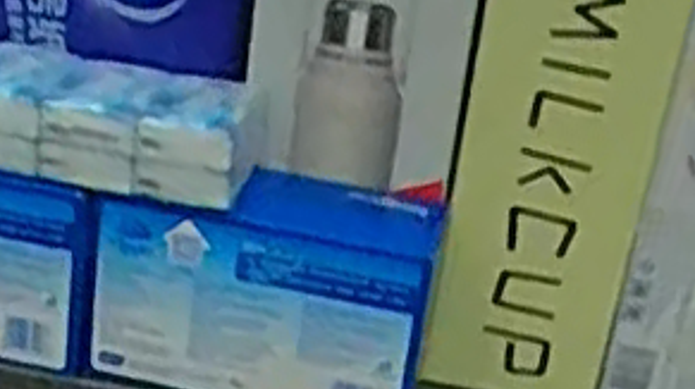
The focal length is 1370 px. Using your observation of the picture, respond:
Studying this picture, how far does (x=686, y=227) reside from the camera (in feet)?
2.548

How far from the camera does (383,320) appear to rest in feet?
2.386

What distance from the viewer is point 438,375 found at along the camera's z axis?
809mm

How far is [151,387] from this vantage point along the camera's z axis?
73.7cm

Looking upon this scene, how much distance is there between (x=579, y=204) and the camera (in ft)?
2.532

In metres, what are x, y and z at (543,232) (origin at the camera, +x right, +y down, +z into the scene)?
(0.110, 0.022, 0.774)

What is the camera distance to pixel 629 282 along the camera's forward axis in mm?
790

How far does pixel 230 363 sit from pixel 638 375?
24.3cm

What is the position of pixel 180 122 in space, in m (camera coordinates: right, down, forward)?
(-0.086, -0.037, 0.699)

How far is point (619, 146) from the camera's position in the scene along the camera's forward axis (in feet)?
2.501

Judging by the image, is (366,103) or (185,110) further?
(366,103)

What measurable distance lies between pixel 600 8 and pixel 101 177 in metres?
0.279

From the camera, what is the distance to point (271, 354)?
29.15 inches

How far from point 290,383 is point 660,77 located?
262 mm

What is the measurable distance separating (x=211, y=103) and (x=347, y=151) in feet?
0.378

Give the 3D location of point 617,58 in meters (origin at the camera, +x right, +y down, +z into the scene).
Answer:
(0.146, -0.074, 0.750)

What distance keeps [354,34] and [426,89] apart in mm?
61

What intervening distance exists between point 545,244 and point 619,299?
0.187 ft

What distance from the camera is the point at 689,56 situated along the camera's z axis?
2.470 feet

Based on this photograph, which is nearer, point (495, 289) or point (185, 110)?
point (185, 110)
